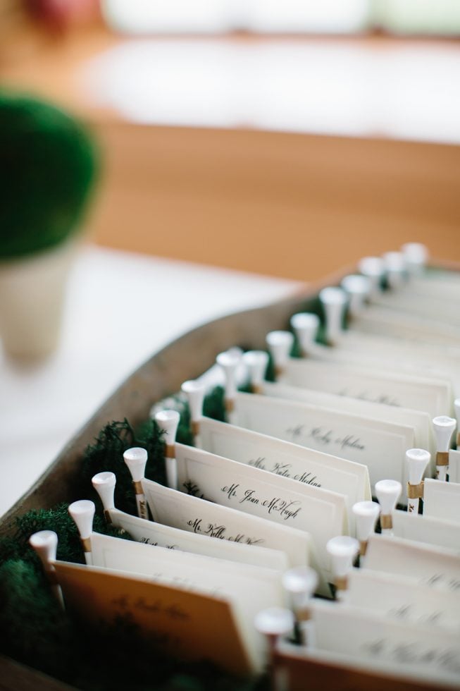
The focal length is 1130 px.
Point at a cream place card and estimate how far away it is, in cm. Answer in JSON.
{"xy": [160, 615], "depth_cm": 37.6}
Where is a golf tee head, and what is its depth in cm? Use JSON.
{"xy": [333, 312], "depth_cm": 53.0}
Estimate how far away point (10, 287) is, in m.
0.63
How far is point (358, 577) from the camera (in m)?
0.37
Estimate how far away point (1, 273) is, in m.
0.62
